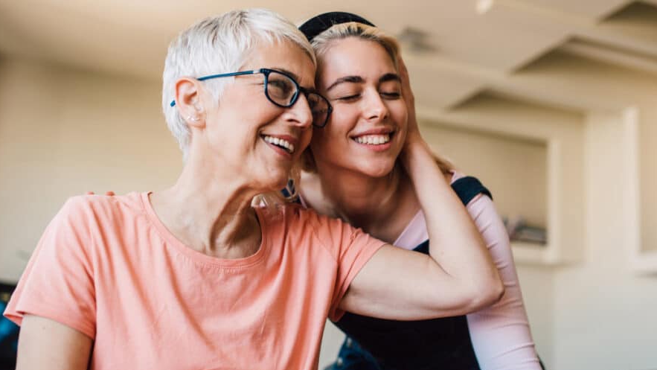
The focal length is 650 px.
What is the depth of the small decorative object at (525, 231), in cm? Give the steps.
Endpoints: (505, 226), (547, 232)
True size ≈ 35.6 cm
Size in pixels = √((547 − 505)² + (232 − 226)²) = 42 px
Depth = focal length × true size / size in pixels = 650 × 35.6 / 42 = 551.0 cm
